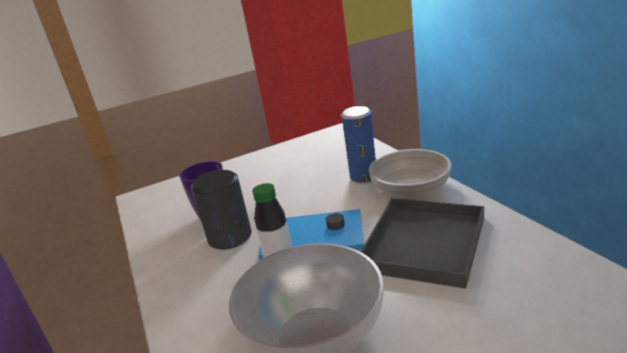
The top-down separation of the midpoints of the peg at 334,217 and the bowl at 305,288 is 0.221 m.
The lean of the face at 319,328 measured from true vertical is 90 deg.
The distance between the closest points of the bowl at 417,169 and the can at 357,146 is 0.007 m.
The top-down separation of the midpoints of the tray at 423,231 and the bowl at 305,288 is 0.223 m.
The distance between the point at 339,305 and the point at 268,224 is 0.138 m.
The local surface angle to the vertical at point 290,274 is 29 deg.
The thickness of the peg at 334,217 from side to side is 0.029 m.
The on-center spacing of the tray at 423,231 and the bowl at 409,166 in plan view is 0.164 m.
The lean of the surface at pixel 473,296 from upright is 90 deg.
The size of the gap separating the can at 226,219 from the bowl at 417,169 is 0.216 m.
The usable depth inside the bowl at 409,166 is 0.043 m.
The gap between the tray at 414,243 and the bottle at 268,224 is 0.089 m.
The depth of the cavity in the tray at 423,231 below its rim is 0.018 m.
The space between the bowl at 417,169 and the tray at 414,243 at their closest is 0.007 m.
